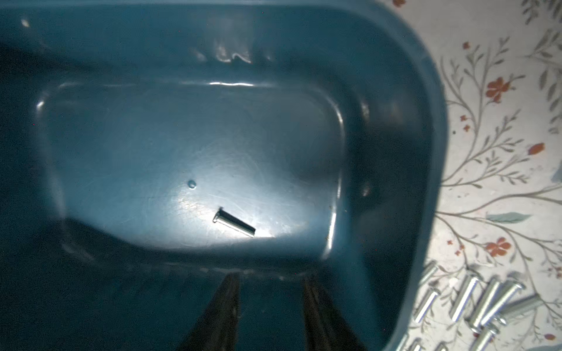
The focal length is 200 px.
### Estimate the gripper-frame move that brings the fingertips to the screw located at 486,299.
6.6 in to the right; 2.5 in down; 1.4 in forward

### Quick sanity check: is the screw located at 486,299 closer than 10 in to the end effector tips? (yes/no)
yes

